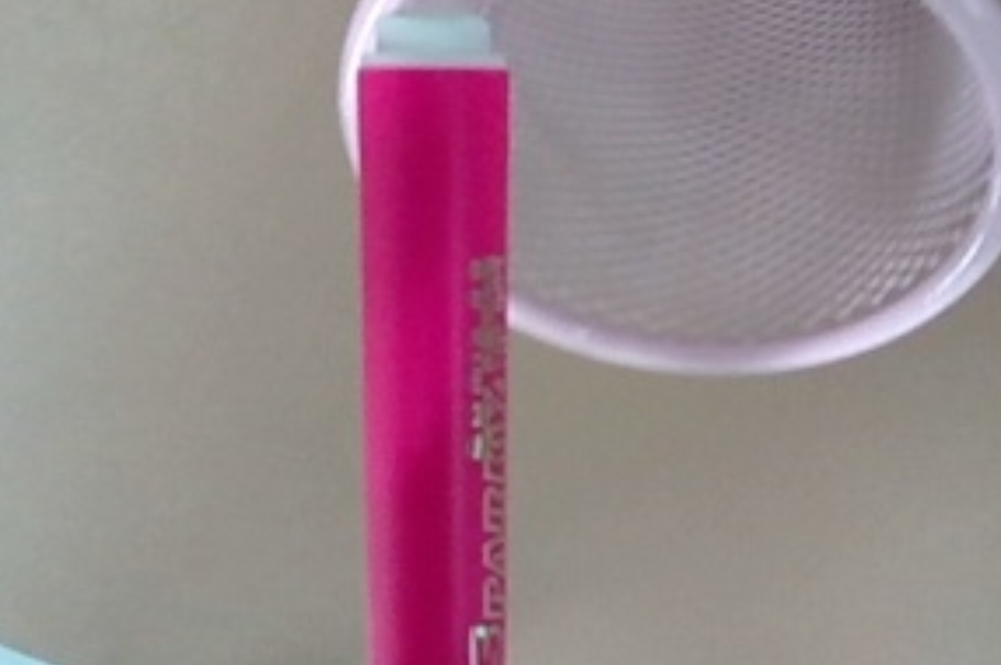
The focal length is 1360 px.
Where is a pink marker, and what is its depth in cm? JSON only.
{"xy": [432, 82], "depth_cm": 12.4}
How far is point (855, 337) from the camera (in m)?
0.206
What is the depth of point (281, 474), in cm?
47.8
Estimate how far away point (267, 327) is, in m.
0.405
